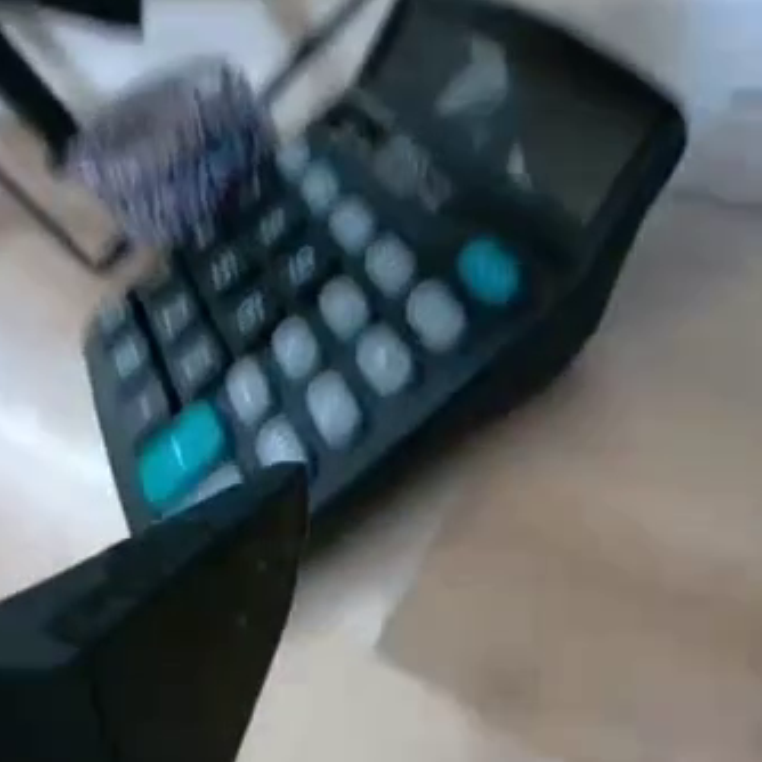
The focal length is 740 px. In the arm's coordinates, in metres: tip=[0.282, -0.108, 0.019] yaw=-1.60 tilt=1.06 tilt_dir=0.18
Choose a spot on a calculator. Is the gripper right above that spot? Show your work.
Calculator: at (366, 297)
Spot straight below the gripper: (612, 578)
Offset right in the picture ≈ -0.038 m
Offset up in the picture ≈ 0.051 m
Picture right, in the arm's axes = (cos(yaw), sin(yaw)) = (cos(-1.60), sin(-1.60)) = (-0.029, -1.000)
Picture up, in the arm's axes = (-sin(yaw), cos(yaw)) = (1.000, -0.029)
Move = offset right · picture right + offset up · picture up = -0.038 · (-0.029, -1.000) + 0.051 · (1.000, -0.029) = (0.052, 0.037) m
New position = tip + move = (0.282, -0.108) + (0.052, 0.037) = (0.334, -0.071) m
Distance to move = √(0.052² + 0.037²) = 0.064 m
Lined up (within 0.02 m)? 0.064 ≥ 0.02, so no
